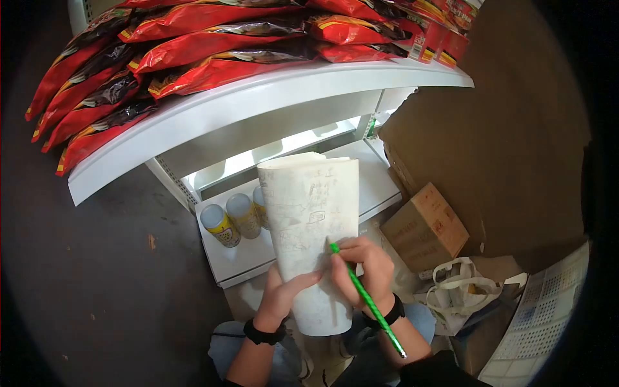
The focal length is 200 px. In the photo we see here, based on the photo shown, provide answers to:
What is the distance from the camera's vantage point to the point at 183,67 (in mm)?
168

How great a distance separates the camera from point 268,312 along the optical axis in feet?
0.748

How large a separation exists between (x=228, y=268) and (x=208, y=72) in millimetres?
629

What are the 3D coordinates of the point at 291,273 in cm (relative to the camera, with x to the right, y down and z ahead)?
(-0.5, 10.1, 22.8)

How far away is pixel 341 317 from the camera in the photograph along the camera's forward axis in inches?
10.56

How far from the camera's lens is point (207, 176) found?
2.751ft

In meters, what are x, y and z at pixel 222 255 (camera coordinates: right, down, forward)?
(-0.262, 0.229, 0.650)

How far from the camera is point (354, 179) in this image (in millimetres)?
211

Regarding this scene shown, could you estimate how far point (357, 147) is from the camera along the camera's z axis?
91.9 centimetres

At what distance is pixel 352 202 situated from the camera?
221mm

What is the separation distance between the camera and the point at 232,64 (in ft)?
0.530

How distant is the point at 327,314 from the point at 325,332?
0.057 m

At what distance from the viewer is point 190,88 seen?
0.515 feet

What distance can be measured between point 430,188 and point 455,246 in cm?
23.7

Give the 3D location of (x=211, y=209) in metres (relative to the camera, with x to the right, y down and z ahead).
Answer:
(-0.241, 0.054, 0.532)
